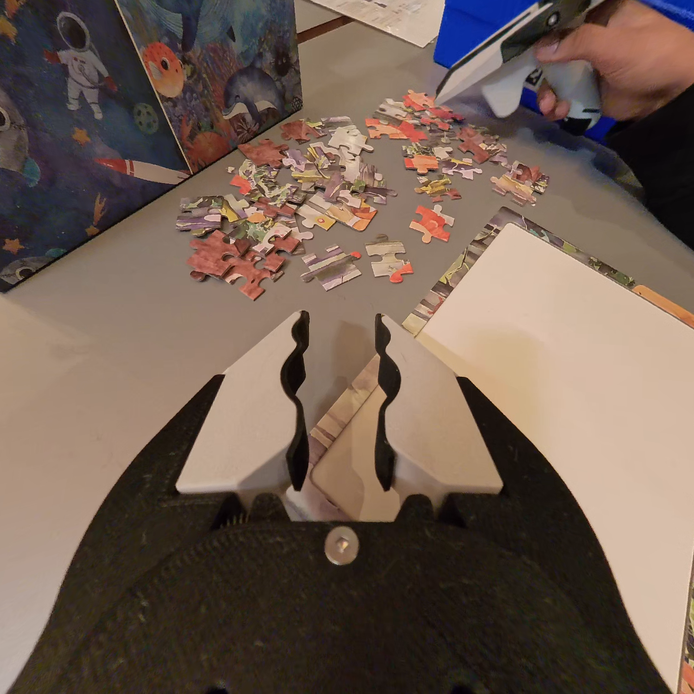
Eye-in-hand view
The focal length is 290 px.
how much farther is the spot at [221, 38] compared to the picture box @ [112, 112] about 0.031m
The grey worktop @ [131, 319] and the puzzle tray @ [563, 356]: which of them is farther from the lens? the puzzle tray
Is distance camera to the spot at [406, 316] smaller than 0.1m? nope
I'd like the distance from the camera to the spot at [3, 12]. about 0.130m
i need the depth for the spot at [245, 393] about 0.088m
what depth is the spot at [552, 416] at about 0.183m
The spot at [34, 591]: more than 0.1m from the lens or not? yep
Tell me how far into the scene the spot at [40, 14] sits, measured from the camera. about 0.139m
